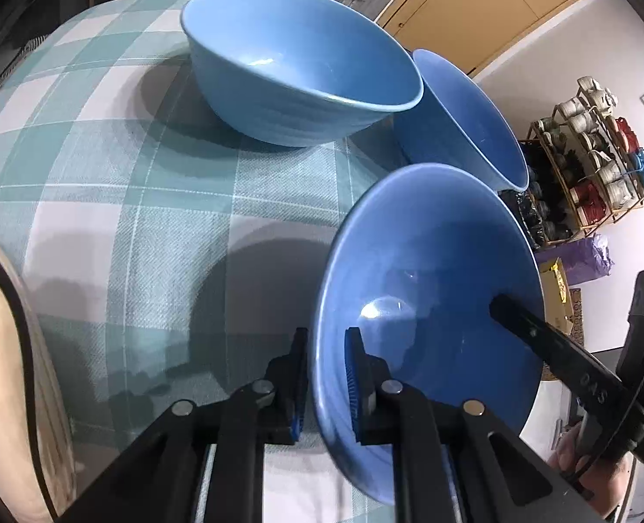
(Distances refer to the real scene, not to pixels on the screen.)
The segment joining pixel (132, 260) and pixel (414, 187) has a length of 165 millimetres.
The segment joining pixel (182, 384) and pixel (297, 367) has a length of 86 millimetres.
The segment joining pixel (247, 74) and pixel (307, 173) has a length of 106 millimetres.
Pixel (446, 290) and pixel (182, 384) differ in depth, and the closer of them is pixel (182, 384).
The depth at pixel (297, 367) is 90 millimetres.
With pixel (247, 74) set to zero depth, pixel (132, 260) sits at 34 millimetres.
